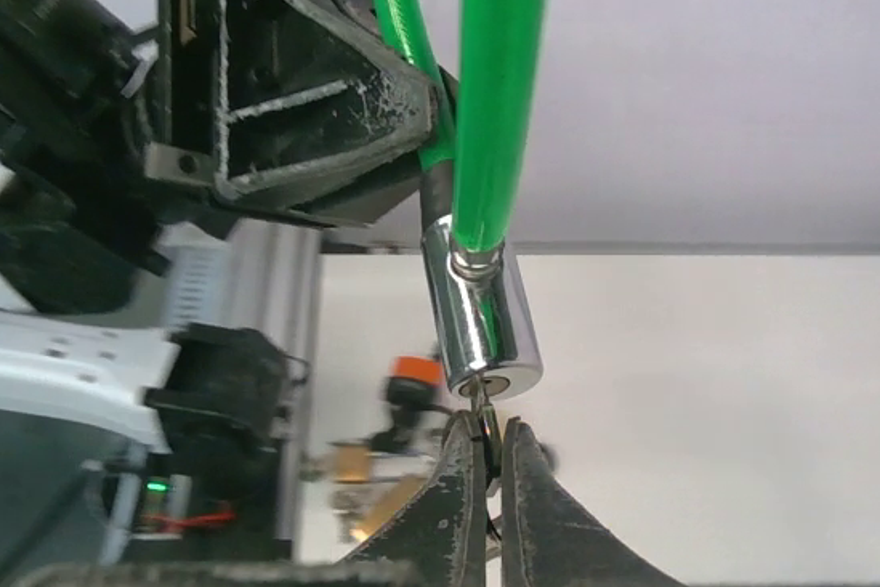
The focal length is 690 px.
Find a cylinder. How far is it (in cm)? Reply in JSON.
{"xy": [480, 308], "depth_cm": 14.3}
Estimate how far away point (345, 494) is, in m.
0.54
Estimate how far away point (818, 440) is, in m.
0.62
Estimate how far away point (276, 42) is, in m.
0.21
